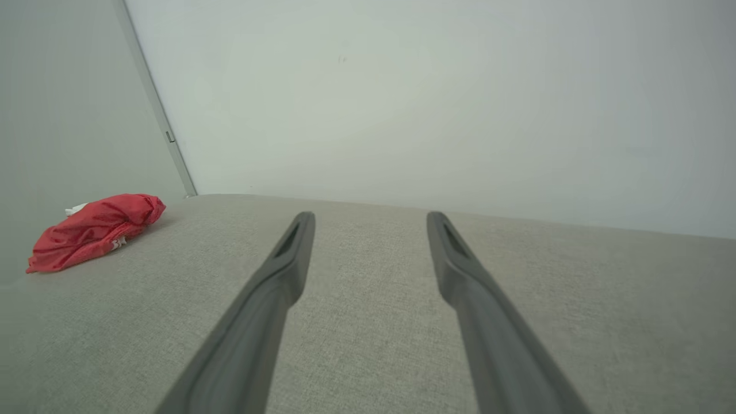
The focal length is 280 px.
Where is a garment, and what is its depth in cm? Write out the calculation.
Location: (92, 230)
Opposite edges: (80, 209), (104, 255)
Size in pixels = √((104 − 80)² + (255 − 209)²) = 52 px
Physical size ≈ 7.9 cm
Depth = focal length × physical size ÷ size in pixels = 280 × 7.9 ÷ 52 = 42.5 cm
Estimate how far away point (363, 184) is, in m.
0.695
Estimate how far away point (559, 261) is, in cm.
30.7
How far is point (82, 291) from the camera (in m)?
0.340
